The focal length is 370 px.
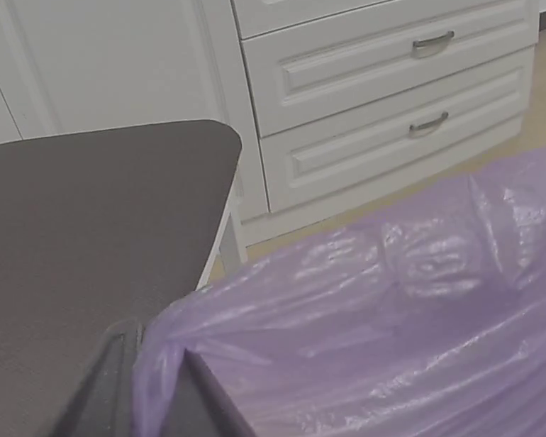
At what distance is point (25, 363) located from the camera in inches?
6.11

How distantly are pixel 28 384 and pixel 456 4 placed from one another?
88.0 cm

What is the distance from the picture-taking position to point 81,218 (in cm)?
24.7

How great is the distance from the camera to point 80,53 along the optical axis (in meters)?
0.461

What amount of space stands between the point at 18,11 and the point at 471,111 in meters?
0.971

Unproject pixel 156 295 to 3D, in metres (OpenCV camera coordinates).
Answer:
(-0.060, 0.043, 0.194)

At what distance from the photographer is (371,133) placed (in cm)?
77.2

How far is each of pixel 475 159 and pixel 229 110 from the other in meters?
0.706

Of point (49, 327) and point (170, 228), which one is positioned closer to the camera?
point (49, 327)

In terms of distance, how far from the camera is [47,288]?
0.195 meters

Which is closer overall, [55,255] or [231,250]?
[55,255]

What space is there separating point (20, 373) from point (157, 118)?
49.6 centimetres

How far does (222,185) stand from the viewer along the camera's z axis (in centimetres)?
29.0

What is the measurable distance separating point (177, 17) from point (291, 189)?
1.353 ft

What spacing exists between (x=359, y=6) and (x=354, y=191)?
40.3 cm

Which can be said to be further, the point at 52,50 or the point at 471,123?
the point at 471,123

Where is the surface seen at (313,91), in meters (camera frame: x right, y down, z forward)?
(0.079, -0.223, 0.654)

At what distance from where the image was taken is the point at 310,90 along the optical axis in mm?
651

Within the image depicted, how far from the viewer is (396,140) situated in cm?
81.4

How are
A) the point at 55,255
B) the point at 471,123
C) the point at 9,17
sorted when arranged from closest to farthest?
1. the point at 55,255
2. the point at 9,17
3. the point at 471,123

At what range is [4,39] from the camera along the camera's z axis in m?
0.396

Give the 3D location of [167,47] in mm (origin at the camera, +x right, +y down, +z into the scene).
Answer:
(-153, -264, 511)

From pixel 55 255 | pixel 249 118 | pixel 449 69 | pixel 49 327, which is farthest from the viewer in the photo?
pixel 449 69
